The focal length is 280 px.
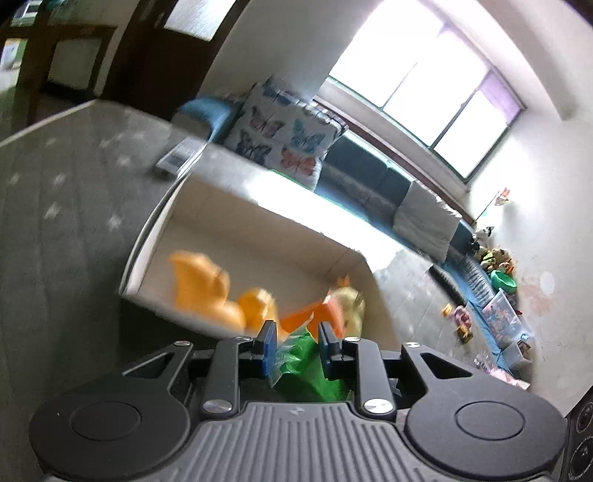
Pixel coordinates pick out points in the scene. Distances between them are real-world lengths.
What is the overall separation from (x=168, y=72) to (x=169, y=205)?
2.195 metres

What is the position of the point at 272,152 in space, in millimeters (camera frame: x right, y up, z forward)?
(-159, 639, 1538)

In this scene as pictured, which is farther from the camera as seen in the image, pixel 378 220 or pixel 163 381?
pixel 378 220

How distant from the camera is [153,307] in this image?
0.167 meters

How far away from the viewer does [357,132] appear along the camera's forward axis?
6.909 ft

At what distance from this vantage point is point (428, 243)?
6.639 ft

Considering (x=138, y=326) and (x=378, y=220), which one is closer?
(x=138, y=326)

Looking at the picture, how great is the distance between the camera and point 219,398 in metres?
0.065

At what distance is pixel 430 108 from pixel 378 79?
627mm

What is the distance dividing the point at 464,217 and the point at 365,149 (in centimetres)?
144.9

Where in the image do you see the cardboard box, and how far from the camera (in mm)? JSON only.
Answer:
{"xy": [148, 237], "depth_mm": 202}

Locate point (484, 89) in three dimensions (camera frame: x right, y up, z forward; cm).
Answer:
(201.8, 186.1, 203.6)

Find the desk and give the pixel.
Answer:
[55,207]

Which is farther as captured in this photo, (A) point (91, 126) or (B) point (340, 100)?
(B) point (340, 100)

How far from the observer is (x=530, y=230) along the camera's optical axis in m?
1.787

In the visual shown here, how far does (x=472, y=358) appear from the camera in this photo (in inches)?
20.78

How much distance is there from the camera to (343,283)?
357 millimetres

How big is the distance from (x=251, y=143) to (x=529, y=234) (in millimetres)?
2368

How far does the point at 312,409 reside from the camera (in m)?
0.061
